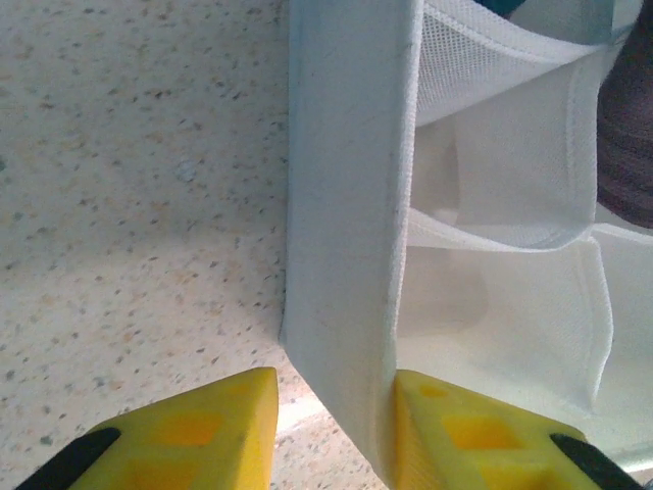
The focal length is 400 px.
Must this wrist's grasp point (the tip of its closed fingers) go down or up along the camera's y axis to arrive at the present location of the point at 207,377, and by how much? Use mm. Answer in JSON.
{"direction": "down", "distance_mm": 23}

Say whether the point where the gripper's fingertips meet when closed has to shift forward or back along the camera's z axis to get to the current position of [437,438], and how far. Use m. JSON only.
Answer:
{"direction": "back", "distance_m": 0.032}

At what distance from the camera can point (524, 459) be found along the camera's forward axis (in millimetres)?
56

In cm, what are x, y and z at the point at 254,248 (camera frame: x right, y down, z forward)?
(-3.2, 0.2, 17.8)

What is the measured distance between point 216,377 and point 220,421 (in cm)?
11.3

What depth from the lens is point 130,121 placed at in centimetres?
15.8

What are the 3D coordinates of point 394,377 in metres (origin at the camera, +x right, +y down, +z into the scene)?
(0.014, 0.028, 0.082)

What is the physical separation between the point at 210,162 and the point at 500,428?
0.146m

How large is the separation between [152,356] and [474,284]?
0.154 meters

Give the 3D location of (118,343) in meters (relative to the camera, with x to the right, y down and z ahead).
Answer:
(-0.083, 0.040, 0.158)

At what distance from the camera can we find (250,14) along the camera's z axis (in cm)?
17.4

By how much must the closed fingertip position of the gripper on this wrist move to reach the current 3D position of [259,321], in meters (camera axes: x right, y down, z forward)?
(-0.031, 0.000, 0.087)

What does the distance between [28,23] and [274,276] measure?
133 millimetres

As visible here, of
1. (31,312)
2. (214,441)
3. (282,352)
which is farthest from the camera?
(282,352)

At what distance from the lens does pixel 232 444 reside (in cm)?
6.0

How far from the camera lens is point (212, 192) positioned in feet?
0.560

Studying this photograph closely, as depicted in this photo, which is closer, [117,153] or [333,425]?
[117,153]

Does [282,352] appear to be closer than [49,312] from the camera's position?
No

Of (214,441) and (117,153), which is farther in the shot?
(117,153)

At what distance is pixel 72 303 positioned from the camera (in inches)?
5.99

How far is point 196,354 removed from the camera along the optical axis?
0.170m

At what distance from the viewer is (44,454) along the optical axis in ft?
0.492

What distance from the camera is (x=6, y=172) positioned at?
0.469 feet

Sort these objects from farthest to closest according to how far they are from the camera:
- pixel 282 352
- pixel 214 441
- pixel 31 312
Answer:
pixel 282 352
pixel 31 312
pixel 214 441

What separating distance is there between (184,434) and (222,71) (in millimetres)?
149

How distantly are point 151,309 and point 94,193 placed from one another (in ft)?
0.168

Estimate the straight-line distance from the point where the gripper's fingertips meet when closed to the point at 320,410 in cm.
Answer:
11.1
